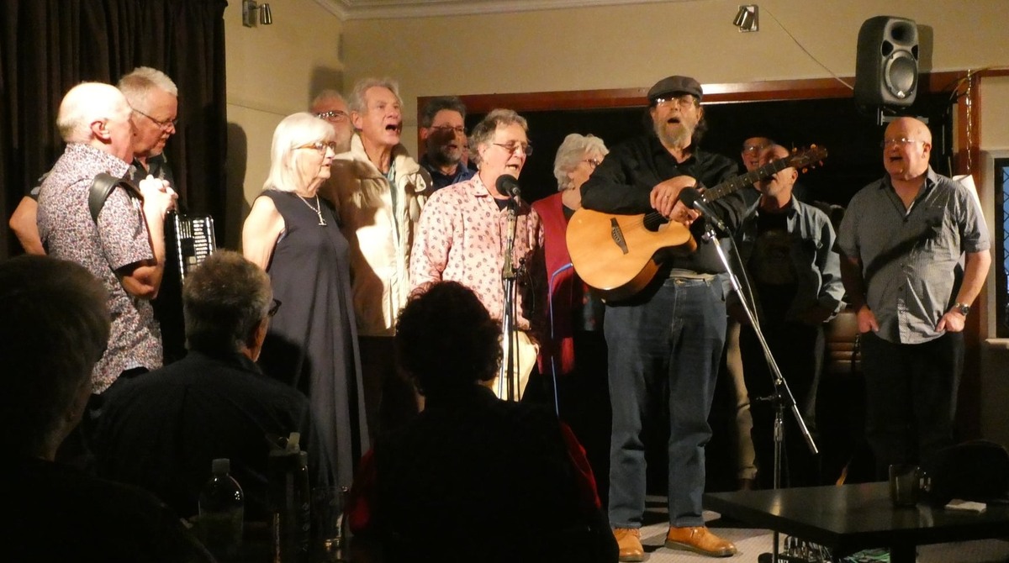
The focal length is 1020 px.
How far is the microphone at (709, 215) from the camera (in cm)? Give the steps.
Edge pixels: (682, 189), (728, 230)
Physical span across the line of sight ≈ 20.5 cm
Span in the image = √((728 − 682)² + (230 − 189)²) = 62 px
Distance = focal length × physical span / span in the image = 1020 × 20.5 / 62 = 337.3 cm
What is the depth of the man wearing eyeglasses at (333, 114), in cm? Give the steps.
Edge pixels: (316, 96), (350, 150)
Physical span across the line of sight ≈ 27.6 cm
Span in the image = √((350 − 316)² + (150 − 96)²) = 64 px
Distance = focal length × physical span / span in the image = 1020 × 27.6 / 64 = 439.9 cm
